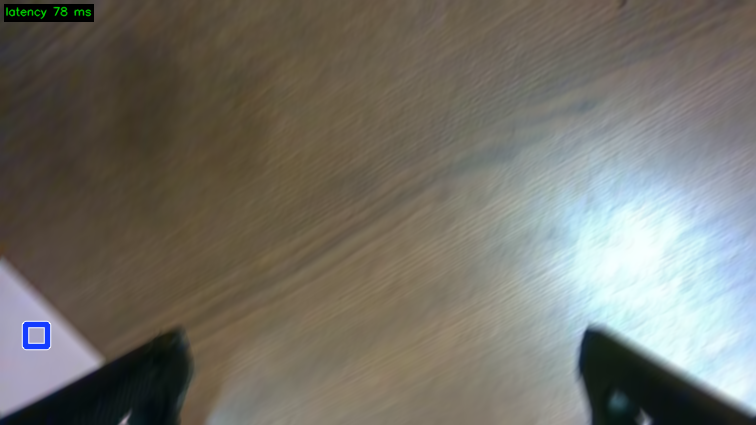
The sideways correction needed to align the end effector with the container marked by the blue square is 21 cm to the left.
